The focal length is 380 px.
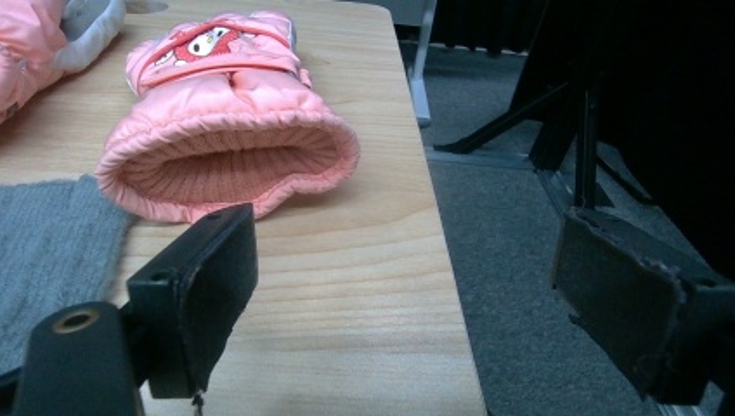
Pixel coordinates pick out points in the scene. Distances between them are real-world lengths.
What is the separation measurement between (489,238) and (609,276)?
1.002m

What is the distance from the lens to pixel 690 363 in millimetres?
63

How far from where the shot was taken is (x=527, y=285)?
0.932 metres

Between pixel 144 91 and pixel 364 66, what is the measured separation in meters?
0.181

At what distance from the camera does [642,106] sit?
3.316 ft

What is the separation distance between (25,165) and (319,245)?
0.152 meters

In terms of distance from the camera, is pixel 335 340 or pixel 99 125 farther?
pixel 99 125

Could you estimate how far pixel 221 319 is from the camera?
77 mm

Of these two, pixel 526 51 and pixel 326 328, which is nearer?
pixel 326 328

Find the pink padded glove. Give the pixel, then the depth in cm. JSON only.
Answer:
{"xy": [227, 130], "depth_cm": 13.2}

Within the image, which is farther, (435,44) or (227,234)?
(435,44)

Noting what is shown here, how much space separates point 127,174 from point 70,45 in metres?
0.169

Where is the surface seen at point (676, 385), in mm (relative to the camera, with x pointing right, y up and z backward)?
(53, -30, -64)

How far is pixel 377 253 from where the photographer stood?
0.163 meters

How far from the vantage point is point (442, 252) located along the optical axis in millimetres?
167

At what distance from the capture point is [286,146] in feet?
0.529

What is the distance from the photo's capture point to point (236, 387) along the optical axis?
0.117 m

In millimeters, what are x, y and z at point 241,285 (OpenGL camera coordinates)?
(-29, -18, -88)
